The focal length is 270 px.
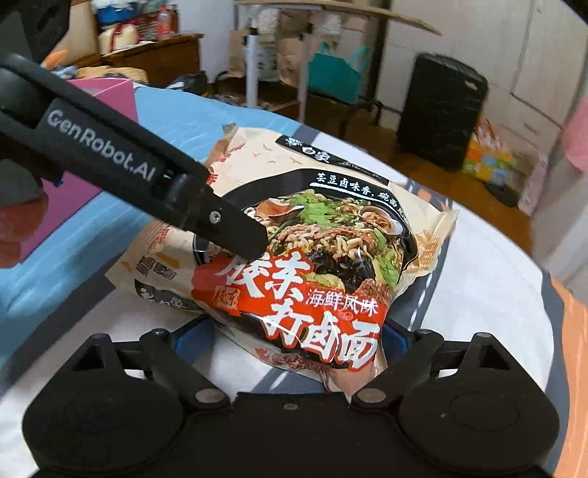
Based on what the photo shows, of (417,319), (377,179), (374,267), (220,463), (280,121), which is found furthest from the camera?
(280,121)

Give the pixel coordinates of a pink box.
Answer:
[110, 99]

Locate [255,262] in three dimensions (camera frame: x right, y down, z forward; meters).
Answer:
(-0.015, 0.003, 0.122)

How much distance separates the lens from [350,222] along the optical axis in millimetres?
130

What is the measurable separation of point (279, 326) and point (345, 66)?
4.484 ft

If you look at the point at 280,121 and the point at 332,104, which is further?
the point at 332,104

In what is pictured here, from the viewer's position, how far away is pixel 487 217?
974 mm

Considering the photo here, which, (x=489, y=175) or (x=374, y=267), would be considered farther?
(x=489, y=175)

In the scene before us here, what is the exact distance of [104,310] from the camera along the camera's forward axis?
0.16m

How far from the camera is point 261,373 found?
0.14m

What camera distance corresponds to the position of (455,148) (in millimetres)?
1066

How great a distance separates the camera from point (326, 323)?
0.11m

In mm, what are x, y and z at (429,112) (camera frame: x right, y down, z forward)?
(647, -664, 1023)

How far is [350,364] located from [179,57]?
137.7 centimetres

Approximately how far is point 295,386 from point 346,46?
1.74 metres

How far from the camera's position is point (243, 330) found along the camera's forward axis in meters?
0.12

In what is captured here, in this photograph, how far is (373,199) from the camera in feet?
0.45

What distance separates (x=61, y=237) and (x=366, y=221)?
279 mm
